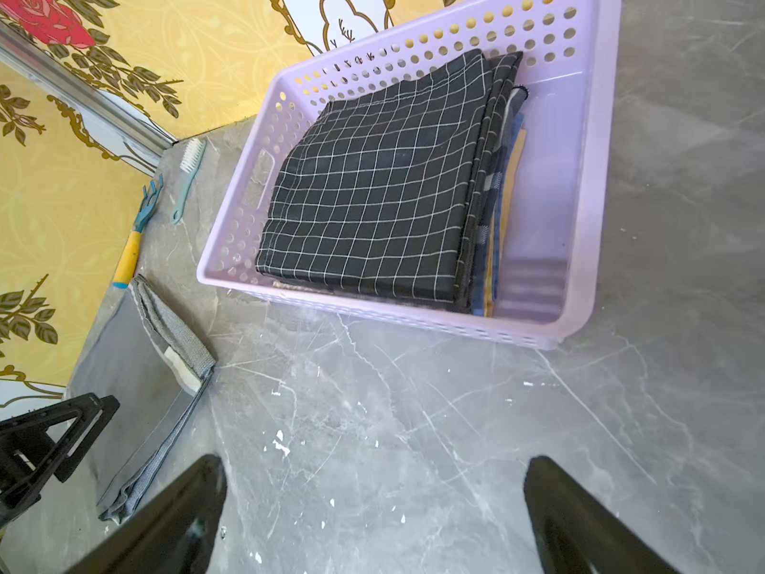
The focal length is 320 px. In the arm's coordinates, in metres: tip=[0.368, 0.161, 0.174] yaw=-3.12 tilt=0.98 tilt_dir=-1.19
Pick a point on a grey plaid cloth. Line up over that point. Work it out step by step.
Grey plaid cloth: at (376, 206)
Where the gripper would land: (477, 458)
Gap right in the picture ≈ -0.049 m
Gap up in the picture ≈ 0.183 m
Picture right, in the arm's axes = (cos(yaw), sin(yaw)) = (cos(-3.12), sin(-3.12)) = (-1.000, -0.022)
Picture up, in the arm's axes = (-sin(yaw), cos(yaw)) = (0.022, -1.000)
Move = gap right × picture right + gap up × picture up = -0.049 × (-1.000, -0.022) + 0.183 × (0.022, -1.000) = (0.053, -0.182) m
New position = tip + move = (0.368, 0.161) + (0.053, -0.182) = (0.421, -0.021) m
Length of the move = √(0.053² + (-0.182)²) = 0.190 m
Already lined up (within 0.02 m)? 0.190 ≥ 0.02, so no
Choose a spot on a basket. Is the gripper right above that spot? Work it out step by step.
Basket: at (564, 32)
Where the gripper would land: (477, 458)
Gap right in the picture ≈ 0.116 m
Gap up in the picture ≈ 0.295 m
Picture right, in the arm's axes = (cos(yaw), sin(yaw)) = (cos(-3.12), sin(-3.12)) = (-1.000, -0.022)
Picture up, in the arm's axes = (-sin(yaw), cos(yaw)) = (0.022, -1.000)
Move = gap right × picture right + gap up × picture up = 0.116 × (-1.000, -0.022) + 0.295 × (0.022, -1.000) = (-0.110, -0.298) m
New position = tip + move = (0.368, 0.161) + (-0.110, -0.298) = (0.258, -0.137) m
Length of the move = √((-0.110)² + (-0.298)²) = 0.318 m
Lined up (within 0.02 m)? 0.318 ≥ 0.02, so no
